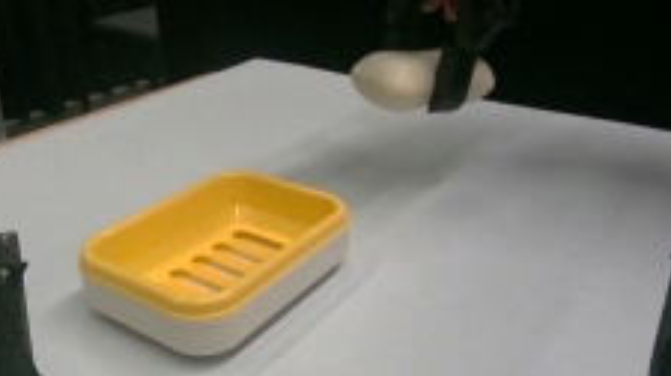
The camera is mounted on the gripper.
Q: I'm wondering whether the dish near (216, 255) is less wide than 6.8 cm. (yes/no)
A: no
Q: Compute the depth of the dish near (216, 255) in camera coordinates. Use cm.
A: ~36.1 cm
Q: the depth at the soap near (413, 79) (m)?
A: ~0.381 m
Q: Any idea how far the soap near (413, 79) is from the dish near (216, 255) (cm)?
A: ~15.5 cm
